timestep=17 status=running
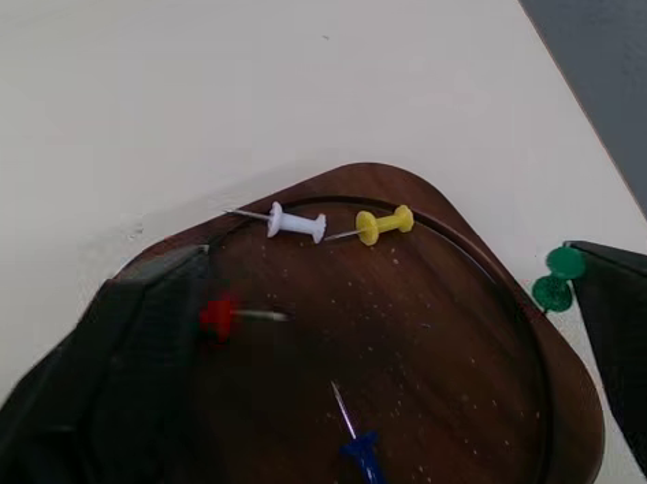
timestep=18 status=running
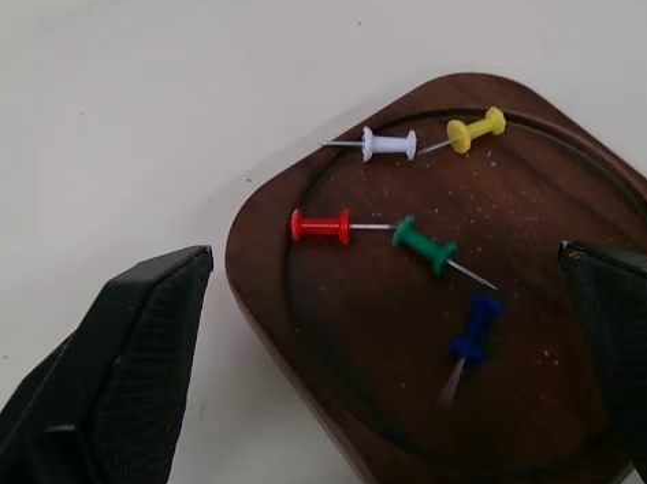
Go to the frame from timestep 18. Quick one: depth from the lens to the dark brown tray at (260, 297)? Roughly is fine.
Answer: 13 cm
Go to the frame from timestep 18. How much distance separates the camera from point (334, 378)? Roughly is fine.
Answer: 12 cm
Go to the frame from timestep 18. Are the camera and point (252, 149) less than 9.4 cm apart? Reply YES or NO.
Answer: NO
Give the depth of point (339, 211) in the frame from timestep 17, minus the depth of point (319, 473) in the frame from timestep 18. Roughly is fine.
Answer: 3 cm
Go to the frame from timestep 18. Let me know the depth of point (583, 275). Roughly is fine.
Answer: 10 cm
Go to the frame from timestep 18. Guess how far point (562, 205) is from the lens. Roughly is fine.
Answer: 14 cm
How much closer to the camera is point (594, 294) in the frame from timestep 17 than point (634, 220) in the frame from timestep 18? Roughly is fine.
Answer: 5 cm
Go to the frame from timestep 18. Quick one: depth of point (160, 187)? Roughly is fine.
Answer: 15 cm
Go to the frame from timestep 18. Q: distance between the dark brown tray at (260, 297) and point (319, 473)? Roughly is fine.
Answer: 4 cm
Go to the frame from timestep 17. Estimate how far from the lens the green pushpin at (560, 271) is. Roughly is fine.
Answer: 10 cm
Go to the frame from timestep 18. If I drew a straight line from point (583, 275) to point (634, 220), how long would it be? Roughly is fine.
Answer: 5 cm
